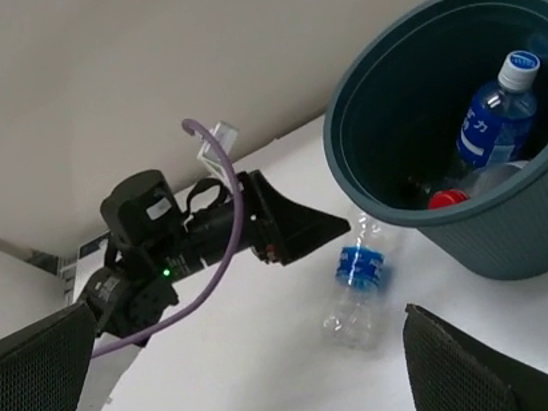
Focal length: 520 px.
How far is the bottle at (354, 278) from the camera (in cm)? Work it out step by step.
Real size ≈ 5.6 cm
Opposite edges: (336, 274), (379, 285)
Apparent size = √((379 - 336)² + (285 - 274)²) = 44 px
Depth = focal length · real size / apparent size = 520 · 5.6 / 44 = 66.2 cm
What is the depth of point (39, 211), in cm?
103.8
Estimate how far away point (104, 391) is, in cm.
51.2
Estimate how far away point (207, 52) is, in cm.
75.7
